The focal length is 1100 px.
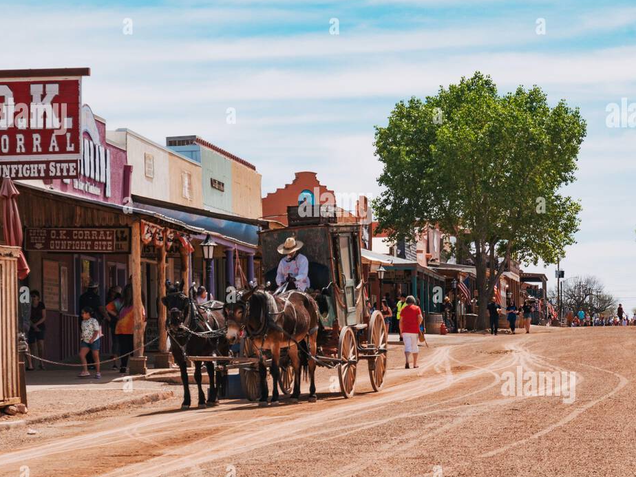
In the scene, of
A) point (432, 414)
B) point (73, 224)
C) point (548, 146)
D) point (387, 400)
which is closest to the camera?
point (432, 414)

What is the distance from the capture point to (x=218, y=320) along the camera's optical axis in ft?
57.1

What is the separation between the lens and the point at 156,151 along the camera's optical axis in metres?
36.2

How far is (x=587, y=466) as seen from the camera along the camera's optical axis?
9.68m

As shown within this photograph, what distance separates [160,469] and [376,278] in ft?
150

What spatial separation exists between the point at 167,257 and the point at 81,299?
6.08 meters

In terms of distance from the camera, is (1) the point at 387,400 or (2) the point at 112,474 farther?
(1) the point at 387,400

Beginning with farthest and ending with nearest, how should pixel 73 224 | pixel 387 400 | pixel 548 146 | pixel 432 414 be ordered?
pixel 548 146 > pixel 73 224 > pixel 387 400 > pixel 432 414

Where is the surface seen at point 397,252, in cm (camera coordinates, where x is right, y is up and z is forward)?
(501, -91, 6937)

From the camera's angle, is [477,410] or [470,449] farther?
[477,410]

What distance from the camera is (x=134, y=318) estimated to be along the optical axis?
73.8 feet

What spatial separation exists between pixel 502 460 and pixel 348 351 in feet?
25.4

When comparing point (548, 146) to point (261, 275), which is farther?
point (548, 146)

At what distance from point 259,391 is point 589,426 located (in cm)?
648

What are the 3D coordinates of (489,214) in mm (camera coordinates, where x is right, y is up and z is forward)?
(9286, 1302, 59487)

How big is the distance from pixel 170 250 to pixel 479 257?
34.7 metres

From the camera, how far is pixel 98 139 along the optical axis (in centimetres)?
2988

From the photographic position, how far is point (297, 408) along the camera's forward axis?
16.0 meters

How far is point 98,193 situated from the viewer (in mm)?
29924

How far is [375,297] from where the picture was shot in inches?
2335

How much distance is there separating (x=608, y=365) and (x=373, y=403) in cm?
909

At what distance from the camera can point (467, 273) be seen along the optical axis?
226ft

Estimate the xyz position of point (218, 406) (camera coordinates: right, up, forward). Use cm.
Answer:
(-153, -259, 1703)
